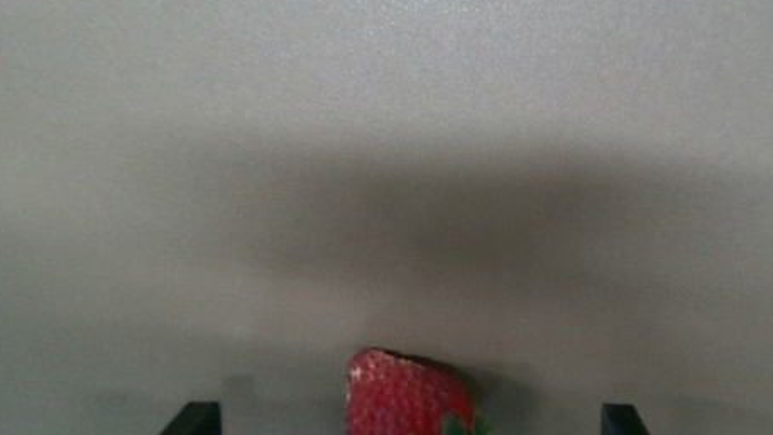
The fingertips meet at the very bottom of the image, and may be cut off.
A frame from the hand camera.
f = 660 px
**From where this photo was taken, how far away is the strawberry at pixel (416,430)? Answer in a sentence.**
The strawberry at pixel (416,430) has a depth from the camera of 14.2 centimetres.

